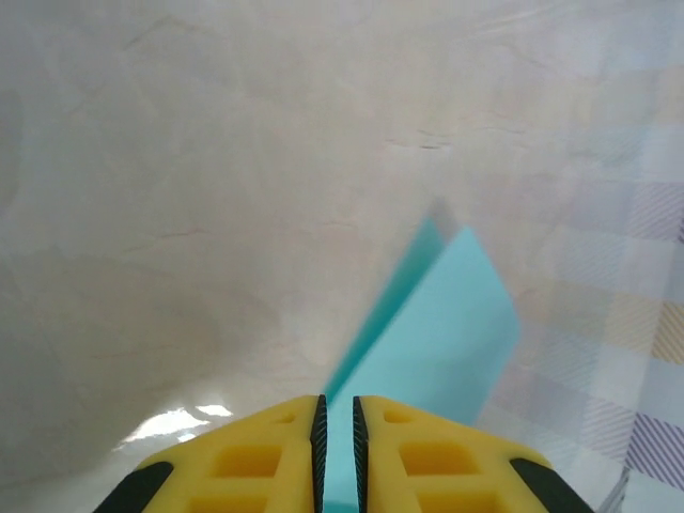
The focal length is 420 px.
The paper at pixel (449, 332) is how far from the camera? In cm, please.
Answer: 17.8
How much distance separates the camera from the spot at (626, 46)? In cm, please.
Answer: 26.9
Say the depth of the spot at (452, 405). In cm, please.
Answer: 19.1
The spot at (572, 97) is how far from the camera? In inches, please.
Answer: 8.8
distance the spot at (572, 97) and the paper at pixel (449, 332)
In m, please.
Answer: 0.149
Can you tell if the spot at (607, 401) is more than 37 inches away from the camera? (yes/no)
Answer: no
